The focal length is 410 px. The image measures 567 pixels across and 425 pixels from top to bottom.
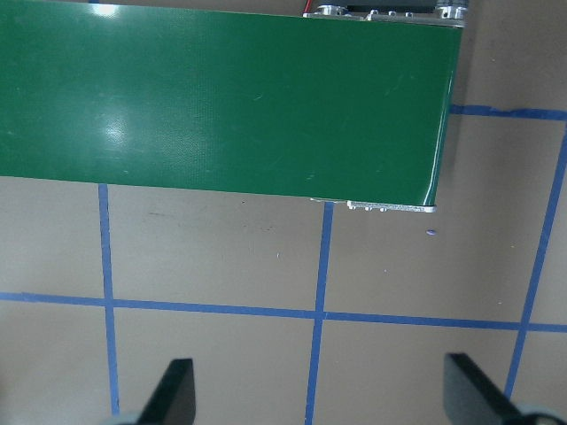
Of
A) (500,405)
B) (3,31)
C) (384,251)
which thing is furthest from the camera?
(384,251)

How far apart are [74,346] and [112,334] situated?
0.169 feet

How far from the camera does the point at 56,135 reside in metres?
0.358

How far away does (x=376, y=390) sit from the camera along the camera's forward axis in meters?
0.502

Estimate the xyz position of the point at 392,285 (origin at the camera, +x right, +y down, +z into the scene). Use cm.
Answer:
(11.9, 8.3, 46.4)

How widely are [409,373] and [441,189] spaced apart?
0.227 meters

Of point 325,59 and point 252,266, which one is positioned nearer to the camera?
point 325,59

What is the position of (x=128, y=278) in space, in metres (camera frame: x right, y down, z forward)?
(-0.180, 0.076, 0.467)

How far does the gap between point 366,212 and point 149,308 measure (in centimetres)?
27.3

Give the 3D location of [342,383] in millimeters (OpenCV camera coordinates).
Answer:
(67, 210, 500)

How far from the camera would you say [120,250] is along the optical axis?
1.505 ft

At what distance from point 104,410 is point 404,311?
15.47 inches

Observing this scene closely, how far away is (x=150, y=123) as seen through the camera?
354mm

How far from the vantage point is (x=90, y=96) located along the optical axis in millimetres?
350

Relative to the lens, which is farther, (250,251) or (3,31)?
(250,251)

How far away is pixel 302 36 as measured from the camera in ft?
1.096

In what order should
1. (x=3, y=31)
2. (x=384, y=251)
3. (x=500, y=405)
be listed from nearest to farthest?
1. (x=500, y=405)
2. (x=3, y=31)
3. (x=384, y=251)

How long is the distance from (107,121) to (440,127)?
288mm

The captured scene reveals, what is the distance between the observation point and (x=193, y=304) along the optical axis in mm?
474

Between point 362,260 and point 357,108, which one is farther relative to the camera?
point 362,260

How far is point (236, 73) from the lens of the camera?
1.125 feet

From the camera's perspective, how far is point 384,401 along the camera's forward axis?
19.89 inches

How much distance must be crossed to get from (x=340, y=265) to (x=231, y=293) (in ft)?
0.422
